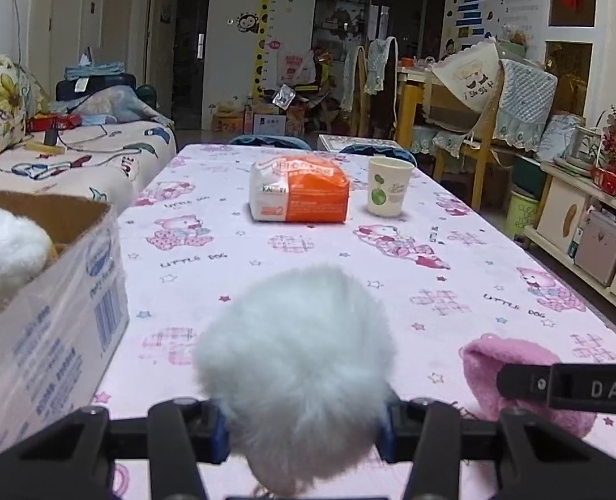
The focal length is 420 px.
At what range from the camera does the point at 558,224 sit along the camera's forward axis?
62.62 inches

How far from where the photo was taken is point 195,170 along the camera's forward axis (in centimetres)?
77.2

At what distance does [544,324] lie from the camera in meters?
0.371

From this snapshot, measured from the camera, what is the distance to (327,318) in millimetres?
115

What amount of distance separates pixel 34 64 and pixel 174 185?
251.6cm

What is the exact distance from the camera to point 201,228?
50.8cm

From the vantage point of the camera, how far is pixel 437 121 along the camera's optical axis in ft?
7.270

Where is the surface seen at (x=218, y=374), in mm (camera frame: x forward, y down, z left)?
(110, 34, 24)

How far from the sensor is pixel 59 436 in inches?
2.97

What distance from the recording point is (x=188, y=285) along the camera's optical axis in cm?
37.9

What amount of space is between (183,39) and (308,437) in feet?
16.895

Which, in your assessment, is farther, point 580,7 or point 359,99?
point 359,99

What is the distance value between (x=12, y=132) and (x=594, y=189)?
2.174 metres

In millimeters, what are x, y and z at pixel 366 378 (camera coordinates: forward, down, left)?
(108, 34, -16)

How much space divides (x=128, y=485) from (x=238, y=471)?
6.0 centimetres

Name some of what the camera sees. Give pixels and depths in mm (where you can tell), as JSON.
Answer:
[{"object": "paper cup", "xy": [388, 192], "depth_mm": 603}, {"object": "table", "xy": [338, 259]}, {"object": "white fluffy pompom", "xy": [295, 373], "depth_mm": 106}, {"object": "open cardboard box", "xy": [43, 328], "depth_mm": 173}]

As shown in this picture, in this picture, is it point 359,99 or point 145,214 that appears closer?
point 145,214
